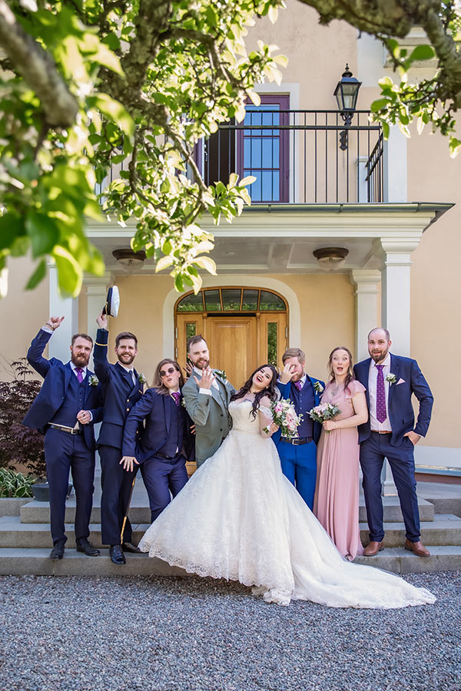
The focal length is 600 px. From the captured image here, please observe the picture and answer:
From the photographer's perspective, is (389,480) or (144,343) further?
(144,343)

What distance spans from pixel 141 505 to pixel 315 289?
450 cm

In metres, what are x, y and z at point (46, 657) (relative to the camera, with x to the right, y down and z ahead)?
(-1.13, 1.92, 3.69)

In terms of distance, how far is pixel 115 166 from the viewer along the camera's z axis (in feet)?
29.7

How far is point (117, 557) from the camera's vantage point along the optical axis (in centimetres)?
521

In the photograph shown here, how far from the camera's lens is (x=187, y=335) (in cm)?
942

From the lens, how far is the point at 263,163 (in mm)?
9484

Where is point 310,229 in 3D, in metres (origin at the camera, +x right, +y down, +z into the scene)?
(0.94, -1.36, 7.02)

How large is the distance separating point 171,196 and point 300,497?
2786mm

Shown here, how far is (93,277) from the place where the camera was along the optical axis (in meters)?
8.49

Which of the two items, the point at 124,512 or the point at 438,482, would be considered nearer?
the point at 124,512

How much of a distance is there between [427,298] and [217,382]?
4804mm

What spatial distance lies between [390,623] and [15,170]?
394 centimetres

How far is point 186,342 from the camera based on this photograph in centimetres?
941

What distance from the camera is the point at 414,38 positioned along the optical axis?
905 centimetres

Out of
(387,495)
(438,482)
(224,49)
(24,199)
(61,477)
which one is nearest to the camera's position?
(24,199)

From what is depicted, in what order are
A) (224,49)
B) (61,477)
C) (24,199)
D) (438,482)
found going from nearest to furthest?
1. (24,199)
2. (224,49)
3. (61,477)
4. (438,482)

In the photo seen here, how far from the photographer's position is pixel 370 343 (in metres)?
5.70

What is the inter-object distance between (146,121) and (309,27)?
24.8ft

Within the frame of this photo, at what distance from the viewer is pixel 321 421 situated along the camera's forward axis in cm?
538

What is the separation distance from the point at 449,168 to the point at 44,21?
859 cm

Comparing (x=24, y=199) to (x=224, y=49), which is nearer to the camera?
(x=24, y=199)

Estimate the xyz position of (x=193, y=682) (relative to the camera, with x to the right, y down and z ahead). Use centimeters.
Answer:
(-21, 189, 335)
